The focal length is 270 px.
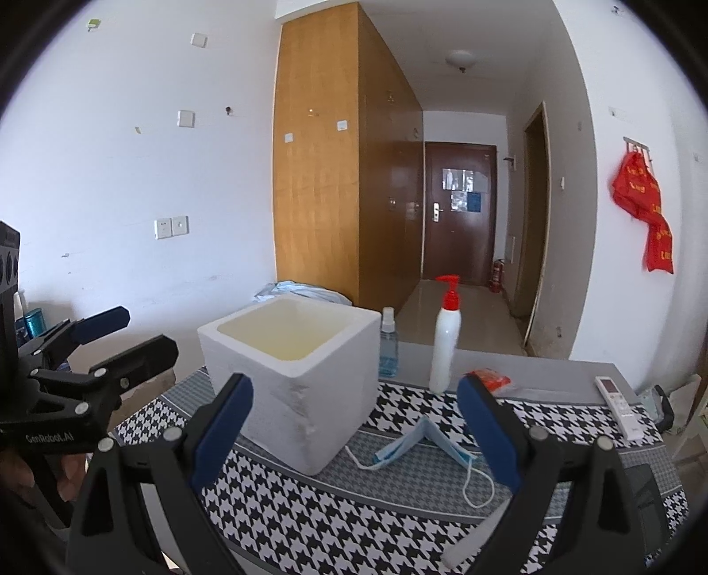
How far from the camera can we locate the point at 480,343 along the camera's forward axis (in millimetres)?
2088

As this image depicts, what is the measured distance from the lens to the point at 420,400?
421mm

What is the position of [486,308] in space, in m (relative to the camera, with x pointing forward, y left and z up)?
(2.818, -1.495, -0.084)

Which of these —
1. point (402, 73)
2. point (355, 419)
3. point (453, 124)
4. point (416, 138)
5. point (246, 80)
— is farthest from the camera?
point (453, 124)

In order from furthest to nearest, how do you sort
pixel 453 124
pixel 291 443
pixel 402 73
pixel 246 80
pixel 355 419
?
1. pixel 453 124
2. pixel 402 73
3. pixel 246 80
4. pixel 355 419
5. pixel 291 443

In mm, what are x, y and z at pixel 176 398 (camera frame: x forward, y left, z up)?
(395, 325, -179)

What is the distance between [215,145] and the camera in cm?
109.3

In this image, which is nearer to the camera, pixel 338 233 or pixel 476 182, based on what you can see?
pixel 338 233

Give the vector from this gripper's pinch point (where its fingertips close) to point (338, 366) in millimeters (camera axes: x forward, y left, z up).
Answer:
(151, 18, -32)

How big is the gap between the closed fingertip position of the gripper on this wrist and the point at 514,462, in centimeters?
8.5

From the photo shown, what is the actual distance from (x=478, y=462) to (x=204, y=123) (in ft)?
5.21

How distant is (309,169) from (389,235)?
85.0 cm

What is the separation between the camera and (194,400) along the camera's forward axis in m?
0.40

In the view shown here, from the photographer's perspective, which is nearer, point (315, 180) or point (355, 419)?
point (355, 419)

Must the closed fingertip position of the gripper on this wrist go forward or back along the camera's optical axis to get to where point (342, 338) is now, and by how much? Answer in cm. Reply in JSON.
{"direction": "forward", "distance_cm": 16.4}

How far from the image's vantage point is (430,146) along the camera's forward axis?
3.29 meters

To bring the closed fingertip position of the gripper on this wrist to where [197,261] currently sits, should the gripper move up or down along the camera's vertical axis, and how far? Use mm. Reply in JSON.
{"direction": "up", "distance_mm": 232}

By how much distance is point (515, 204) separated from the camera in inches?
105.96

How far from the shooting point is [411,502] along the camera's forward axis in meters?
0.24

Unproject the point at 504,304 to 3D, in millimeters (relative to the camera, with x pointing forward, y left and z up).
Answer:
(2966, -1840, -37)

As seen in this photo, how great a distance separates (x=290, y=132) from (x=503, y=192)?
9.902 ft

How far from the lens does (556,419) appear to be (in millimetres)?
325

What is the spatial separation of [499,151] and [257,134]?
3226 millimetres

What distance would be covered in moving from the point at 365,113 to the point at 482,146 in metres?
2.61

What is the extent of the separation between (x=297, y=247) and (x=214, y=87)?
1.13 metres

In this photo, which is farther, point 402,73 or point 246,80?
point 402,73

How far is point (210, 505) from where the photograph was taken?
21.7 centimetres
